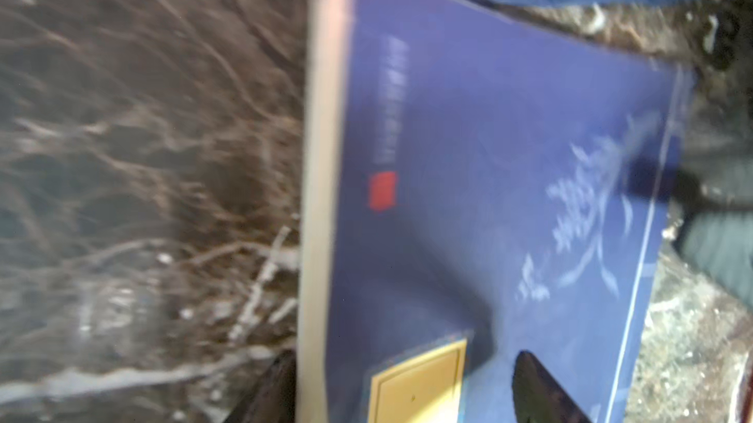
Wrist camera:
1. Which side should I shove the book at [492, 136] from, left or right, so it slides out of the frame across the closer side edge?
Left
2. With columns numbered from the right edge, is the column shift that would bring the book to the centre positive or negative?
Positive
